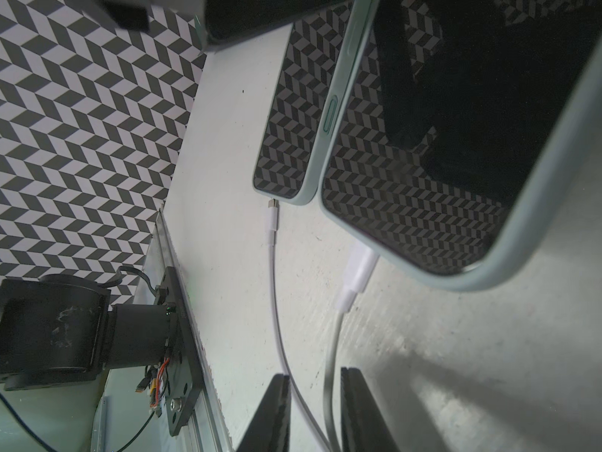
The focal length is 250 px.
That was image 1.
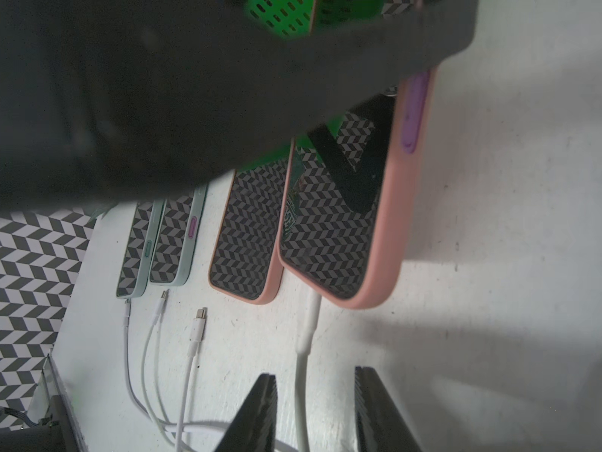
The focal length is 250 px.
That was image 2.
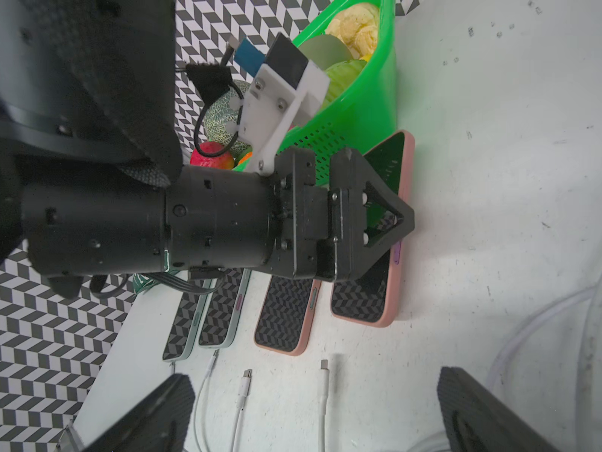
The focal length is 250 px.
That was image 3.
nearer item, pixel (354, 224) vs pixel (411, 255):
Pixel (354, 224).
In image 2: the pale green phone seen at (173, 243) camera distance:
24 centimeters.
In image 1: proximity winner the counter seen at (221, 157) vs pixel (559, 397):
Pixel (559, 397).
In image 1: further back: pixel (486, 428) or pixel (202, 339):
Pixel (202, 339).
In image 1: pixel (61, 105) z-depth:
36 centimeters.
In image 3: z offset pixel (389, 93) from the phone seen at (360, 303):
6 centimeters.
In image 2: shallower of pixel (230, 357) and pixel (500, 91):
Pixel (500, 91).
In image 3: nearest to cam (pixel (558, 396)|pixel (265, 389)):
Pixel (558, 396).
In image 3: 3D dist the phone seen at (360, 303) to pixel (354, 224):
8 centimeters.
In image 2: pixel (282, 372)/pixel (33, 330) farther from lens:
Pixel (33, 330).
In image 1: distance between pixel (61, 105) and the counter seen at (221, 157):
30 centimeters.
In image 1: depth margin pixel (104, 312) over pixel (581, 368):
16 centimeters.
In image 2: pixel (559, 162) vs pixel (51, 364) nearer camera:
Pixel (559, 162).
